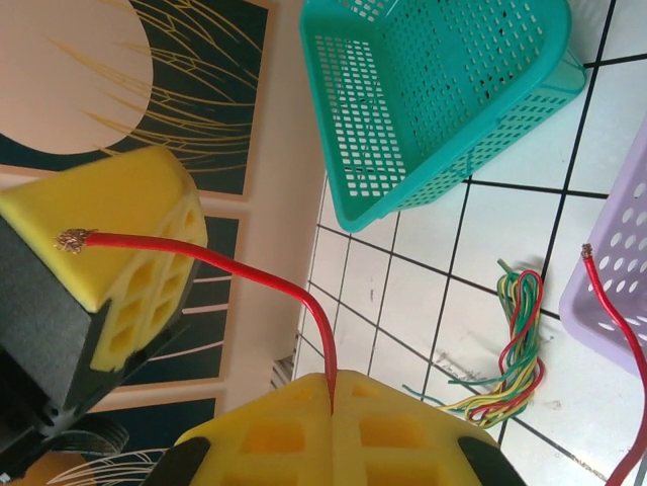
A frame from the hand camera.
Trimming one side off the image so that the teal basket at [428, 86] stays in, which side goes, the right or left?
left

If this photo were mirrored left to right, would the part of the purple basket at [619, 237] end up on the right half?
no

